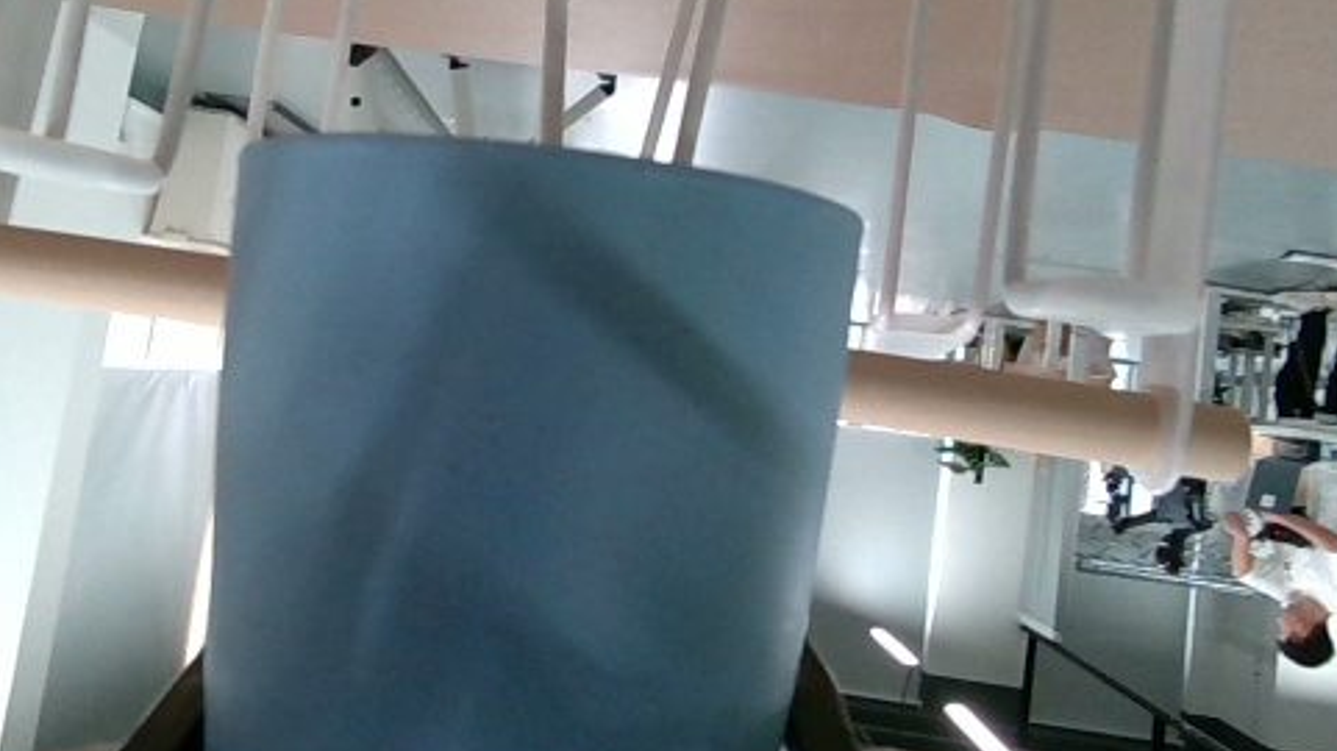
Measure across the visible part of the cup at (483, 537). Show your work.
Actual size ≈ 6.0 cm
Endpoints: (216, 515), (811, 566)
Size in the image = √((811 − 216)² + (566 − 515)²) = 597 px
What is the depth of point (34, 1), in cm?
19.5
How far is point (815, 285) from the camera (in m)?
0.103
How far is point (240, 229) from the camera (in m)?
0.107
